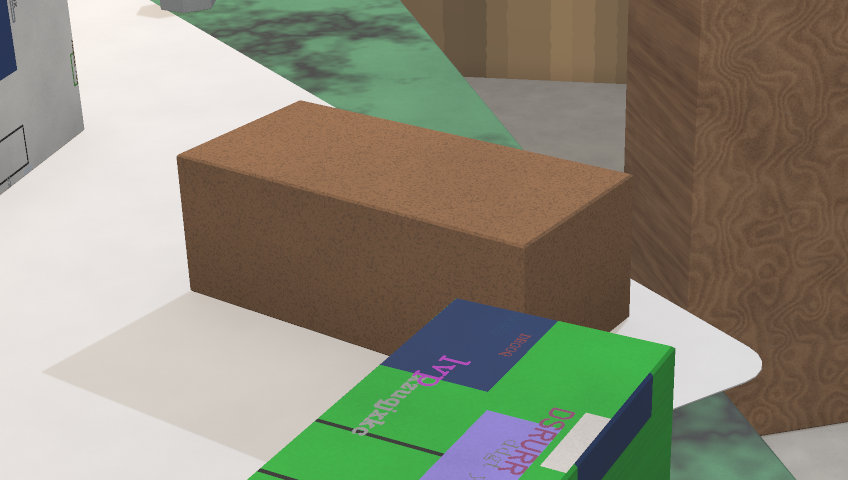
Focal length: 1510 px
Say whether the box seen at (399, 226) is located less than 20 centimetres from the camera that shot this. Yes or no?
no

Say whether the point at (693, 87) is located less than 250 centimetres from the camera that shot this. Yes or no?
yes

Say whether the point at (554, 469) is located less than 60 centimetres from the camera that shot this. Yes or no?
yes

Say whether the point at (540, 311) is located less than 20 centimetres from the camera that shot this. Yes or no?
no

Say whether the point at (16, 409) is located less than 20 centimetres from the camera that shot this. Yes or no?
no

